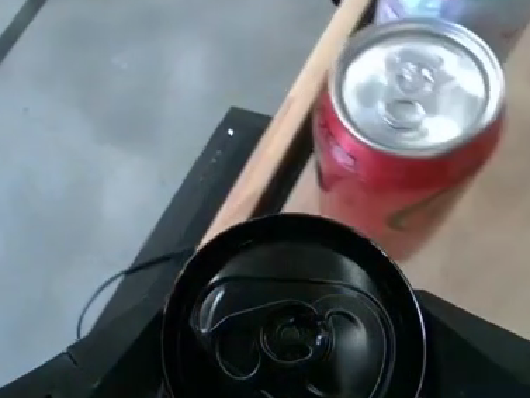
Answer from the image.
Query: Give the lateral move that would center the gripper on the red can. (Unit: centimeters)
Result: Right by 4.2 centimetres
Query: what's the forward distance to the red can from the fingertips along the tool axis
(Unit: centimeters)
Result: Around 5.4 centimetres
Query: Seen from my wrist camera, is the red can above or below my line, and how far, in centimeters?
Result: Up by 4.4 centimetres
